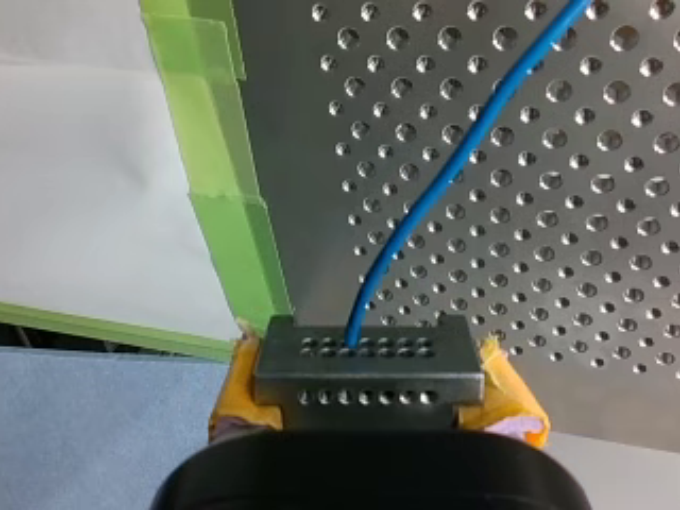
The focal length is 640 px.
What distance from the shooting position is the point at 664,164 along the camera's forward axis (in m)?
0.248

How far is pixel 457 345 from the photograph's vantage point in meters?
0.119

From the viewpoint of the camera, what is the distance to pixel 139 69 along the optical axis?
0.989 ft

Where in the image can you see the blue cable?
(453, 160)

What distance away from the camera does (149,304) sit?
43.3 centimetres

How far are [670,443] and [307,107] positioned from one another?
0.893 ft

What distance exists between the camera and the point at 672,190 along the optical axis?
25.3 cm

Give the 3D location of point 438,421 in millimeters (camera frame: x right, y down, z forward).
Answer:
(18, 30, 116)

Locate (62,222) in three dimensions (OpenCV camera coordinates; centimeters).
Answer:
(-17.1, -2.0, 40.2)

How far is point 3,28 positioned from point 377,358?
290 millimetres

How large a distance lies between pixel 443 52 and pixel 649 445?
10.17 inches

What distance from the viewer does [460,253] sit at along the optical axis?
31.0 centimetres

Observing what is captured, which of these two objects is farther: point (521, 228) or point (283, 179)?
point (283, 179)

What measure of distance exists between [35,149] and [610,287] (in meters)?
0.314

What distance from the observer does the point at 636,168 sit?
25.4 centimetres

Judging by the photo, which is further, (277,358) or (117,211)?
(117,211)

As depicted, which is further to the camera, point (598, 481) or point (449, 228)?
point (598, 481)

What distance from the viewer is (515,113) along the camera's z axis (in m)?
0.253
